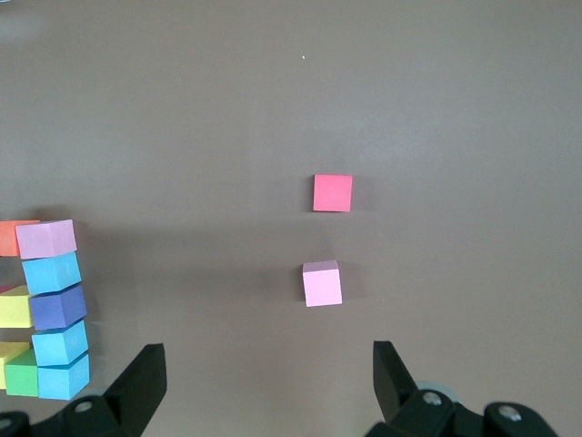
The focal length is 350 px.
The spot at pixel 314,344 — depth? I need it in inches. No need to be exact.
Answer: About 26 in from the camera.
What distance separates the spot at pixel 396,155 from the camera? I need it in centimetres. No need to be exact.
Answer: Maybe 61 cm.
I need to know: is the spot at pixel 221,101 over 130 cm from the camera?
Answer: no
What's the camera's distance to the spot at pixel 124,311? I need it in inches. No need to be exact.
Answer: Its depth is about 27 in.
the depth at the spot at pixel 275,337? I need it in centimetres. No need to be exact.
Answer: Around 67 cm.
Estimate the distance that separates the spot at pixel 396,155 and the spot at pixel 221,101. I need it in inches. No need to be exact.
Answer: 13 in or so.
